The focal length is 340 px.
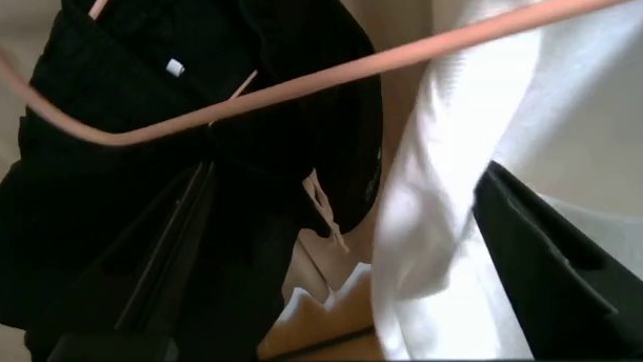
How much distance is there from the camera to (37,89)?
204mm

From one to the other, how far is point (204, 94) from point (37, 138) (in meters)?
0.14

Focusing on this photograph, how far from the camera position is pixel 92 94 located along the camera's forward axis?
218 mm

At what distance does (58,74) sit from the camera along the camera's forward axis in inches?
8.07

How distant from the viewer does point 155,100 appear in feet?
0.80

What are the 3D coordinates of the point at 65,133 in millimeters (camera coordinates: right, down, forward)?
(-163, -31, 211)

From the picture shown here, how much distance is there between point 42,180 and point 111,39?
10.0cm

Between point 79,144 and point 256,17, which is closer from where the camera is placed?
point 79,144

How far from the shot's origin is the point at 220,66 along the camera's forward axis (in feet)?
1.10

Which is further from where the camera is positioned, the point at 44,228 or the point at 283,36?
the point at 283,36

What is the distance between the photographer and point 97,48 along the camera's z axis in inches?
8.26

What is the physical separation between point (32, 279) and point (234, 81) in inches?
9.18

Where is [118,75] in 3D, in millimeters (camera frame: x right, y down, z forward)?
(-136, -71, 223)

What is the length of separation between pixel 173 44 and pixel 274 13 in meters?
0.10

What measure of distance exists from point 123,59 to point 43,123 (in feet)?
0.21

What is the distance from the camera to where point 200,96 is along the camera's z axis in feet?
1.04

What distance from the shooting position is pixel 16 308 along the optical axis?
20.9 centimetres

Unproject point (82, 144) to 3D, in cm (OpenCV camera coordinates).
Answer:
(-15.9, -2.4, 22.2)

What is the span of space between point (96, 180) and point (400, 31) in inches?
20.18

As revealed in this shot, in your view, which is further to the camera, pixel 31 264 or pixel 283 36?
pixel 283 36

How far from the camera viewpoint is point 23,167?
207 millimetres
